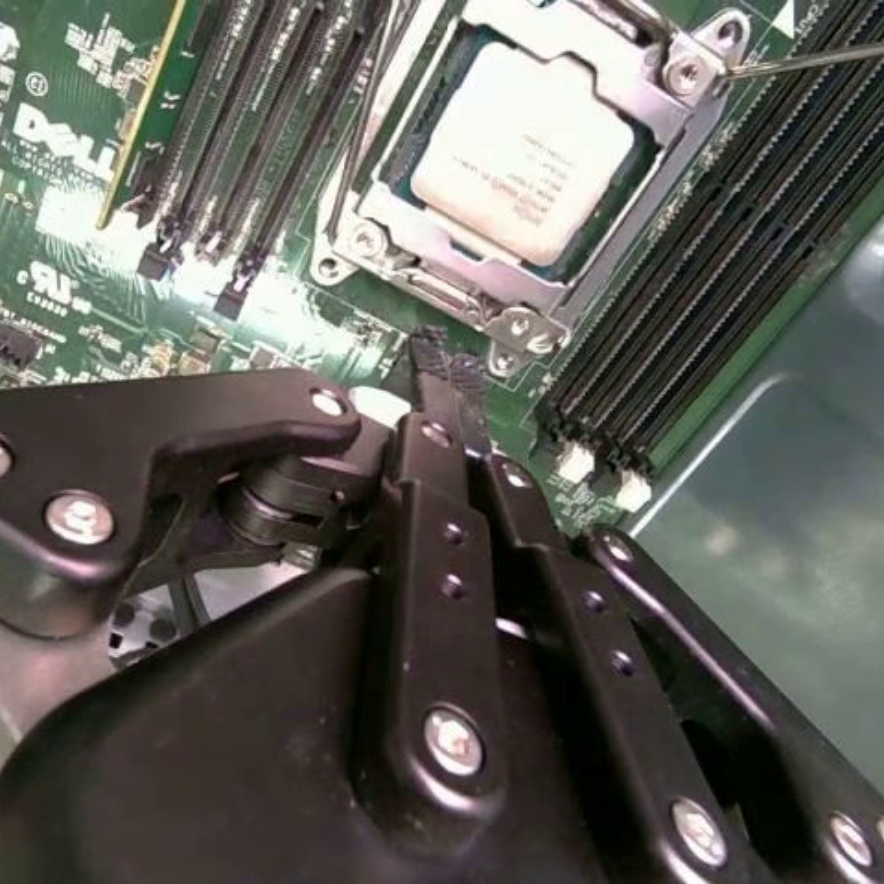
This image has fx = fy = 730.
Judging by eye, the cpu is 172 mm from the camera.
Side to side, the width of the cpu is about 43 mm.
